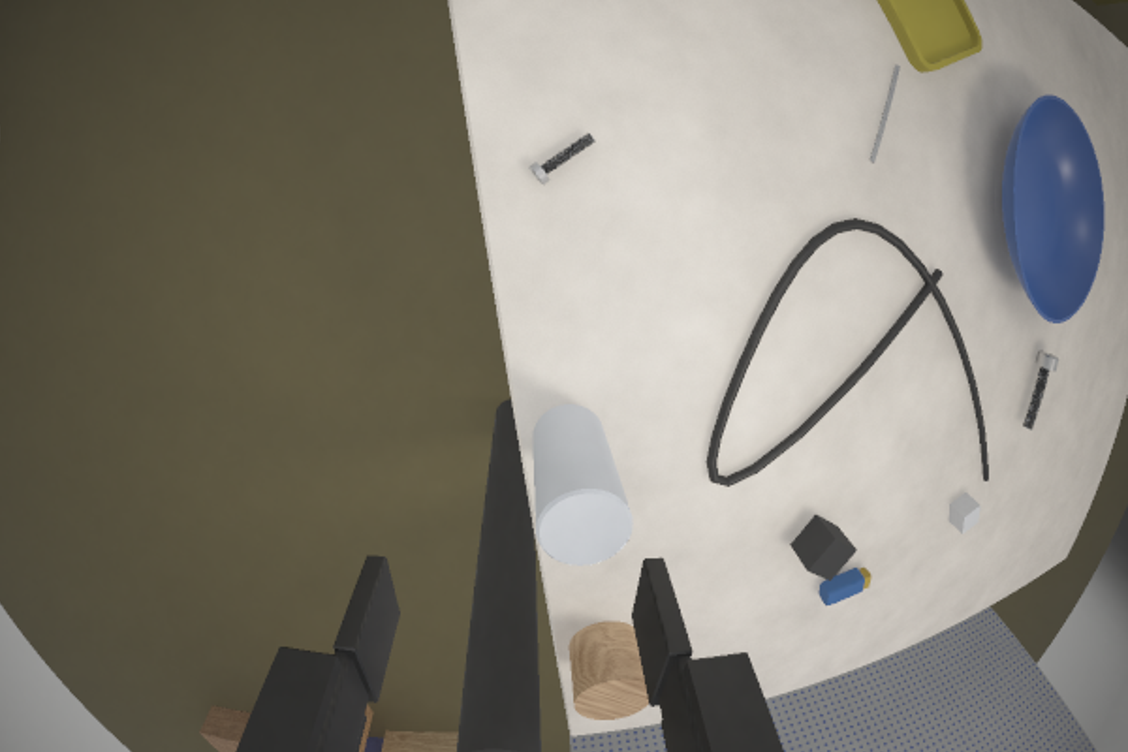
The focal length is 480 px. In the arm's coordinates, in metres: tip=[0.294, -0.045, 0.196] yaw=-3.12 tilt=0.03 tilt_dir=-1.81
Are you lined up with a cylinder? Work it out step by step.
Cylinder: at (578, 489)
Going straight down, the gripper lands at: (519, 395)
Error right in the picture ≈ 0.023 m
Error up in the picture ≈ -0.004 m
Picture right, in the arm's axes = (cos(yaw), sin(yaw)) = (cos(-3.12), sin(-3.12)) = (-1.000, -0.022)
Picture up, in the arm's axes = (-sin(yaw), cos(yaw)) = (0.022, -1.000)
Move = error right × picture right + error up × picture up = 0.023 × (-1.000, -0.022) + (-0.004) × (0.022, -1.000) = (-0.023, 0.003) m
Goal = tip + move = (0.294, -0.045) + (-0.023, 0.003) = (0.271, -0.042) m
Length of the move = √((-0.023)² + 0.003²) = 0.023 m
Lined up (within 0.02 m)? 0.023 ≥ 0.02, so no
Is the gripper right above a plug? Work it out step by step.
Plug: at (845, 585)
Going straight down, the gripper lands at: (519, 395)
Error right in the picture ≈ 0.257 m
Error up in the picture ≈ -0.157 m
Picture right, in the arm's axes = (cos(yaw), sin(yaw)) = (cos(-3.12), sin(-3.12)) = (-1.000, -0.022)
Picture up, in the arm's axes = (-sin(yaw), cos(yaw)) = (0.022, -1.000)
Move = error right × picture right + error up × picture up = 0.257 × (-1.000, -0.022) + (-0.157) × (0.022, -1.000) = (-0.260, 0.151) m
Goal = tip + move = (0.294, -0.045) + (-0.260, 0.151) = (0.034, 0.106) m
Length of the move = √((-0.260)² + 0.151²) = 0.301 m
Lined up (within 0.02 m)? 0.301 ≥ 0.02, so no
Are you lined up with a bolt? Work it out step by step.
Bolt: at (561, 158)
Going straight down, the gripper lands at: (519, 395)
Error right in the picture ≈ 0.020 m
Error up in the picture ≈ 0.123 m
Picture right, in the arm's axes = (cos(yaw), sin(yaw)) = (cos(-3.12), sin(-3.12)) = (-1.000, -0.022)
Picture up, in the arm's axes = (-sin(yaw), cos(yaw)) = (0.022, -1.000)
Move = error right × picture right + error up × picture up = 0.020 × (-1.000, -0.022) + 0.123 × (0.022, -1.000) = (-0.017, -0.123) m
Goal = tip + move = (0.294, -0.045) + (-0.017, -0.123) = (0.277, -0.168) m
Length of the move = √((-0.017)² + (-0.123)²) = 0.124 m
Lined up (within 0.02 m)? 0.124 ≥ 0.02, so no
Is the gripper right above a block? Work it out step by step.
Block: at (822, 548)
Going straight down, the gripper lands at: (519, 395)
Error right in the picture ≈ 0.205 m
Error up in the picture ≈ -0.100 m
Picture right, in the arm's axes = (cos(yaw), sin(yaw)) = (cos(-3.12), sin(-3.12)) = (-1.000, -0.022)
Picture up, in the arm's axes = (-sin(yaw), cos(yaw)) = (0.022, -1.000)
Move = error right × picture right + error up × picture up = 0.205 × (-1.000, -0.022) + (-0.100) × (0.022, -1.000) = (-0.207, 0.095) m
Goal = tip + move = (0.294, -0.045) + (-0.207, 0.095) = (0.087, 0.050) m
Length of the move = √((-0.207)² + 0.095²) = 0.228 m
Lined up (within 0.02 m)? 0.228 ≥ 0.02, so no
